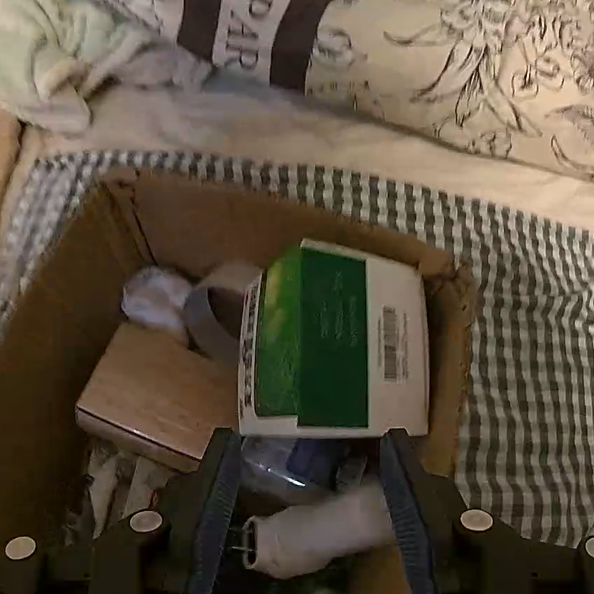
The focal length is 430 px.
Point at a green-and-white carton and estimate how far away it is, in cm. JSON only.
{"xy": [332, 342], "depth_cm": 19.6}
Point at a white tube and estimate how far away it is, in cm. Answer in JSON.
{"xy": [325, 534], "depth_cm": 20.6}
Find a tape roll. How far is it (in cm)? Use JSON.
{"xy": [213, 313], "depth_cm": 27.5}
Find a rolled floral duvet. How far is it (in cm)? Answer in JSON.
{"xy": [500, 40], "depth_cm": 33.6}
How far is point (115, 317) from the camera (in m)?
0.280
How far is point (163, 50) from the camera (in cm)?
40.1
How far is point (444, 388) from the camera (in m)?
0.208
